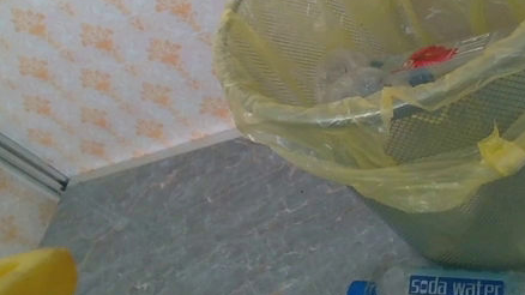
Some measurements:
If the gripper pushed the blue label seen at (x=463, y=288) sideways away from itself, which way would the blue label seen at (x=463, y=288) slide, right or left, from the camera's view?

Right

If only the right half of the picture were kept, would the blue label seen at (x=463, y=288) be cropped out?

No

